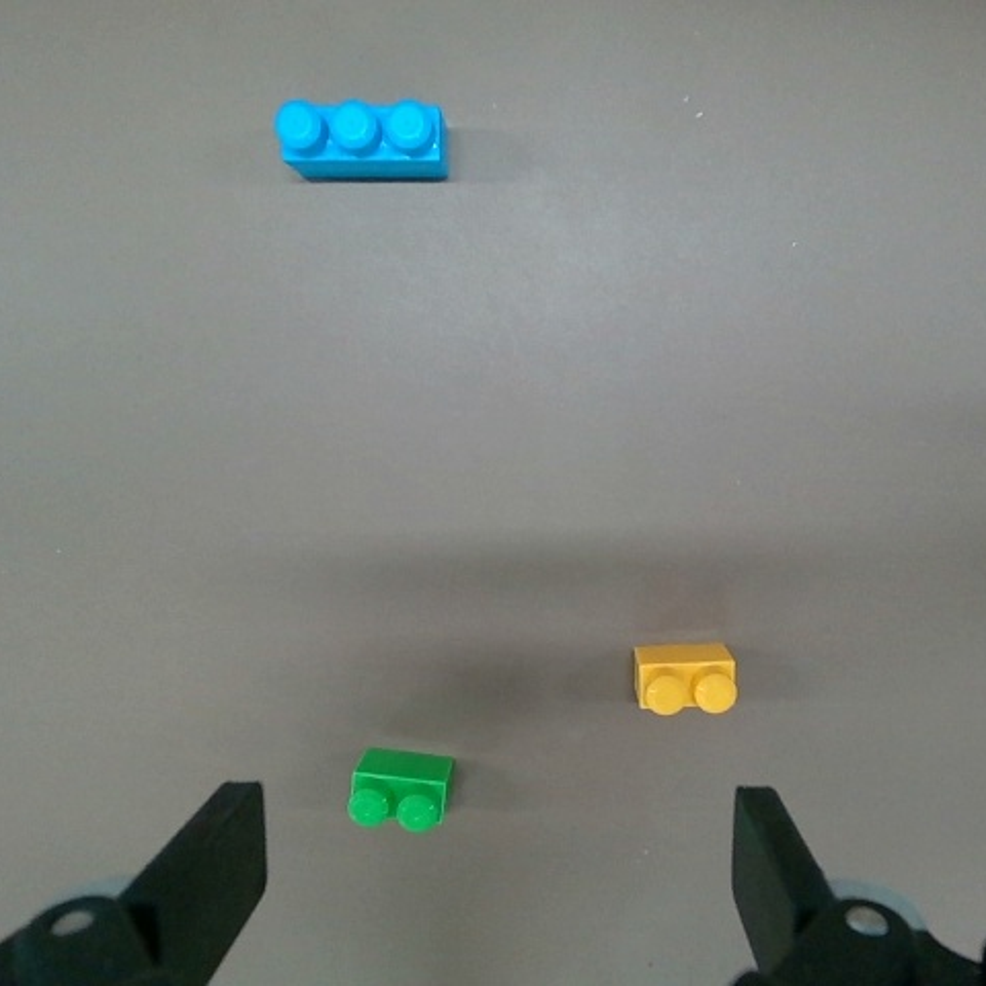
- If the green brick at 397,785 is to end up where the orange-yellow block at 676,676 is now, must it go left or right in the camera view?
- Right.
- On the horizontal interval spanning the centers of the blue brick at 348,142 and the orange-yellow block at 676,676, which end, right or left, is the blue brick at 348,142 at?
- Left.
